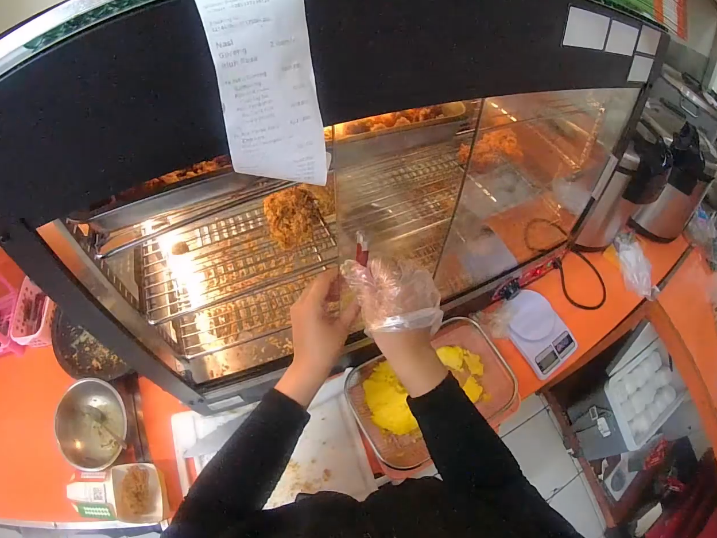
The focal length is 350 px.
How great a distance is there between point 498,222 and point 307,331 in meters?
0.634

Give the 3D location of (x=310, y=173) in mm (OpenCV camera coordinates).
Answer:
(-28, -58, 206)

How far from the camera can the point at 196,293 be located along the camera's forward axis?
1.993 feet

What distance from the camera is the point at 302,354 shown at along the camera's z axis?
40.6 centimetres

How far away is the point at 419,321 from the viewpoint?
0.362 m

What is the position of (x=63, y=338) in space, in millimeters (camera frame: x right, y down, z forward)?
(-688, 181, 609)

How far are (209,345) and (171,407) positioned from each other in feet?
0.811

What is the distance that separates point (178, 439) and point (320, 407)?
284mm

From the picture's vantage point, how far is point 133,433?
1.809 ft

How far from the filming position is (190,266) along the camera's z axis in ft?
2.064

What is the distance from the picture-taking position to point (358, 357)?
2.169ft

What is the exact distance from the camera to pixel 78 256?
27.0 cm

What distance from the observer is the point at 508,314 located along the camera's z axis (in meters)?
0.691

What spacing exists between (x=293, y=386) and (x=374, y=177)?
21.72 inches

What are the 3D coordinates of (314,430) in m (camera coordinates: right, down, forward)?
(-0.073, 0.294, 0.591)

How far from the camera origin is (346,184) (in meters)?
0.791
